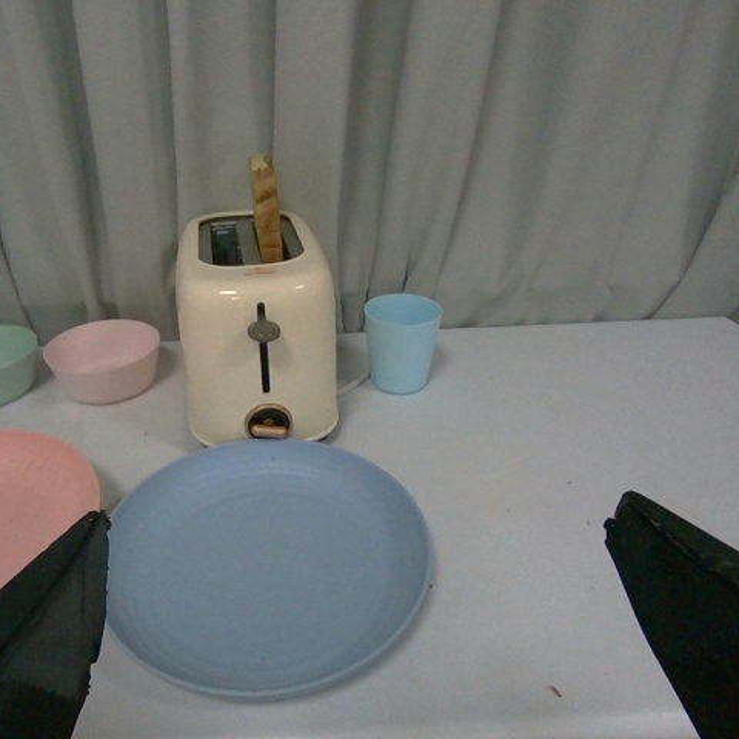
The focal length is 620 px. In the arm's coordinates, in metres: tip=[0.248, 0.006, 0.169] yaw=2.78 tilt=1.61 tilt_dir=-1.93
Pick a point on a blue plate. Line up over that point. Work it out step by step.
Blue plate: pixel (270, 562)
Spot straight below the gripper: below the picture
Error right in the picture ~ -0.027 m
Error up in the picture ~ 0.243 m
Picture right, in the arm's axes = (cos(yaw), sin(yaw)) = (cos(2.78), sin(2.78)) = (-0.935, 0.354)
Picture up, in the arm's axes = (-sin(yaw), cos(yaw)) = (-0.354, -0.935)
Move = error right * picture right + error up * picture up = -0.027 * (-0.935, 0.354) + 0.243 * (-0.354, -0.935) = (-0.061, -0.237) m
New position = tip + move = (0.248, 0.006) + (-0.061, -0.237) = (0.187, -0.231) m
Length of the move = sqrt((-0.061)**2 + (-0.237)**2) = 0.245 m
Lined up before moving (within 0.02 m)? 0.245 >= 0.02, so no
